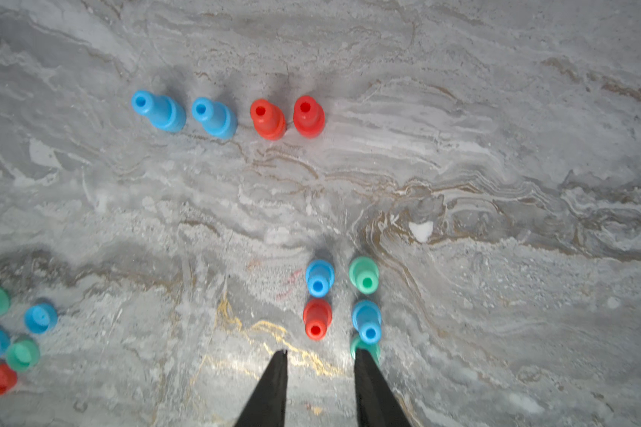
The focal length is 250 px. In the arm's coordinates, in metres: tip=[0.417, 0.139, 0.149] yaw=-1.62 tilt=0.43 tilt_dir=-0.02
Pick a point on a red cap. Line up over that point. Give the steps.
Red cap: at (308, 110)
Spot straight below the gripper: (327, 286)
Gap right in the image: about -0.015 m
Gap up in the image: about 0.126 m
Image right, in the arm's axes = (cos(yaw), sin(yaw)) = (cos(-1.62), sin(-1.62)) = (-0.049, -0.999)
Image up, in the arm's axes = (-sin(yaw), cos(yaw)) = (0.999, -0.049)
Move = gap right * image right + gap up * image up = -0.015 * (-0.049, -0.999) + 0.126 * (0.999, -0.049) = (0.127, 0.009) m
Target = tip + move = (0.417, 0.139) + (0.127, 0.009) = (0.544, 0.148) m
Length of the move = sqrt(0.127^2 + 0.009^2) = 0.127 m
Lined up to begin with (within 0.02 m)? 0.127 >= 0.02, so no
